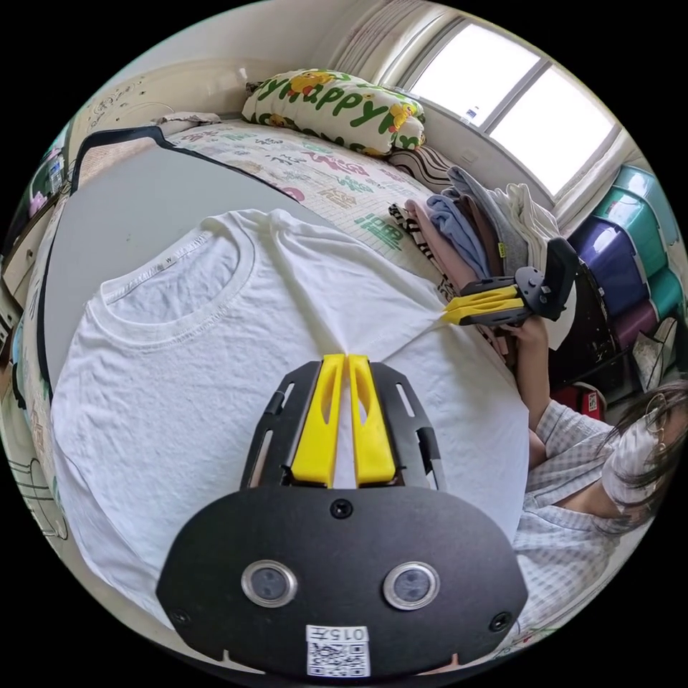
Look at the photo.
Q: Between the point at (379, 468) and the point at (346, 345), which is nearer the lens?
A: the point at (379, 468)
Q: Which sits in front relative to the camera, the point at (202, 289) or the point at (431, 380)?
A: the point at (202, 289)
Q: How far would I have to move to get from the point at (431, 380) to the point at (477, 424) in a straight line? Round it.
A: 10 centimetres
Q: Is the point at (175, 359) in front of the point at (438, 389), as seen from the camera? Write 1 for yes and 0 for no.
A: 1
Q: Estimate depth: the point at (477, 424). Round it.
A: 23 centimetres
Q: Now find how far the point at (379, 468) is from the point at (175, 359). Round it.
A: 19 centimetres
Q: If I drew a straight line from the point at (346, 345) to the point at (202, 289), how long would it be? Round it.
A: 17 centimetres
